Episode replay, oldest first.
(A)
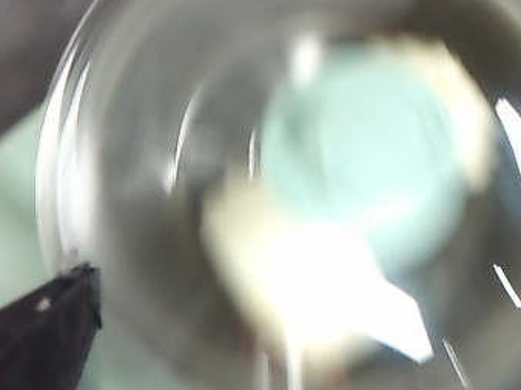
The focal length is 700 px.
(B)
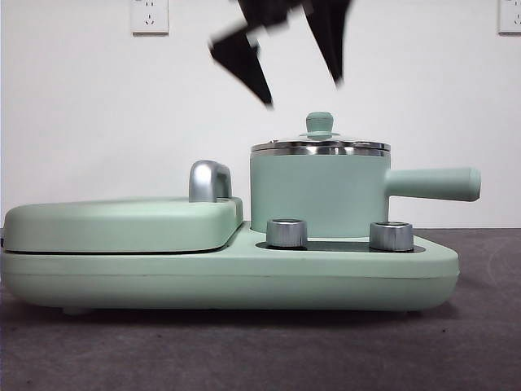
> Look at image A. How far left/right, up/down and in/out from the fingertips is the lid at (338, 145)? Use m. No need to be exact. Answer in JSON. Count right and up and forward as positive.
{"right_m": -0.01, "up_m": 0.01, "forward_m": 0.04}
